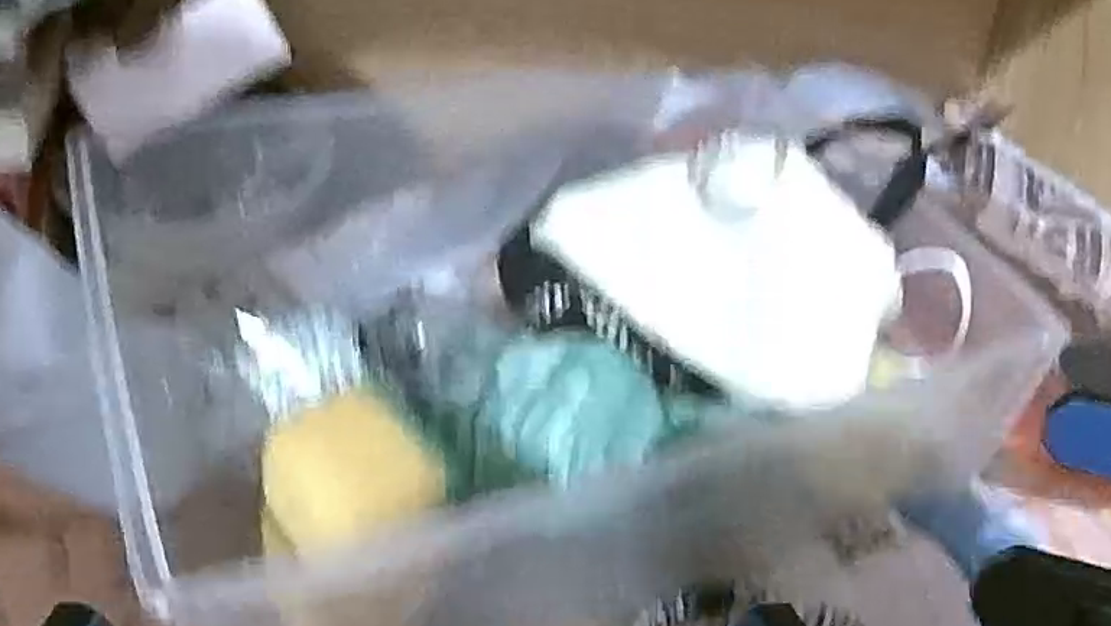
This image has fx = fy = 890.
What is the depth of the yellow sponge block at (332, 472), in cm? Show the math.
Real size: about 3.3 cm
Edges: (264, 501), (419, 437)
Size in pixels = sqrt((419 - 264)^2 + (501 - 437)^2) = 168 px
Depth = focal length * real size / size in pixels = 890 * 3.3 / 168 = 17.5 cm
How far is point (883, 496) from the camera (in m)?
0.247
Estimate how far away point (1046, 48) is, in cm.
40.0
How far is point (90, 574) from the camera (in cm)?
22.0
